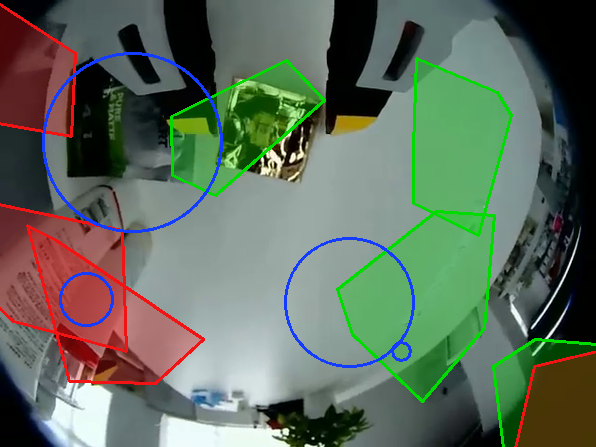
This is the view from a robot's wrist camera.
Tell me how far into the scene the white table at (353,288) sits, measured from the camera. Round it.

8 inches

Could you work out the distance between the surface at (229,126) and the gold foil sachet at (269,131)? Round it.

1 inch

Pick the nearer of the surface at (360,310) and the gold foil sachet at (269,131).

the gold foil sachet at (269,131)

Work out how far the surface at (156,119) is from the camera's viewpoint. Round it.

4 inches

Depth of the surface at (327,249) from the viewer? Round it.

7 inches

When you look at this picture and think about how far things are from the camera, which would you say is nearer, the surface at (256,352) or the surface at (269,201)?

the surface at (269,201)

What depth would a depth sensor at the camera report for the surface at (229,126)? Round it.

5 inches

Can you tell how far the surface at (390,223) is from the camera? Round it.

7 inches

